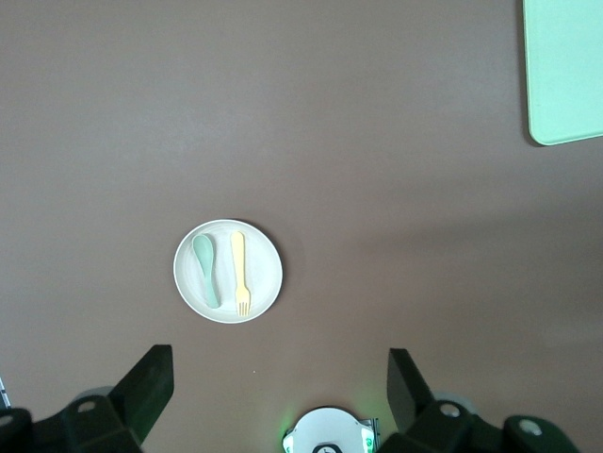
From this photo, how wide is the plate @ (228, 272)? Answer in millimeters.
My estimate is 200 mm.
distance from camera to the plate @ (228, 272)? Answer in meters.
0.684 m.
